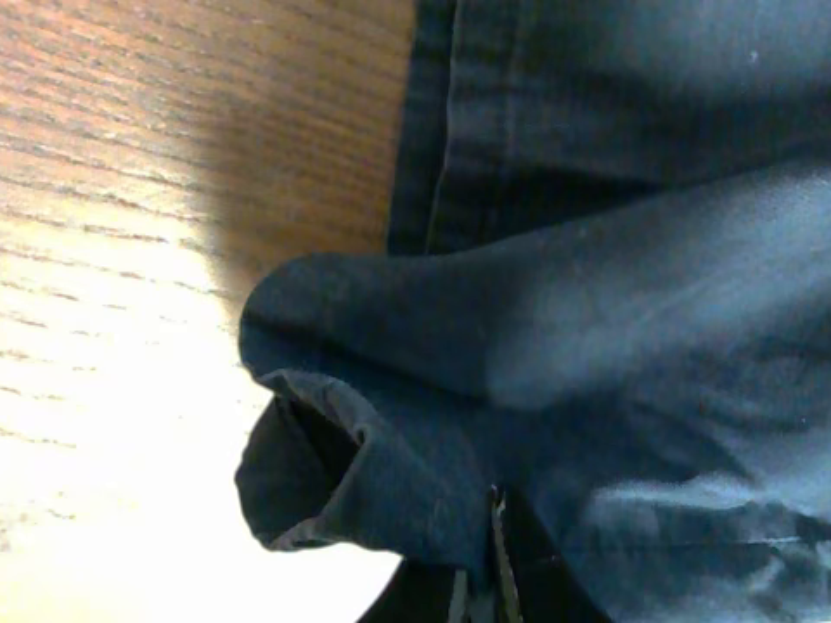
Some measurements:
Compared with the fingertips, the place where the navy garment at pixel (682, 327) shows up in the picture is higher.
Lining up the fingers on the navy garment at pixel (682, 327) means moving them 0.050 meters right and 0.008 meters up.
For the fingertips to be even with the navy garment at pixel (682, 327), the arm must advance 0.051 meters.
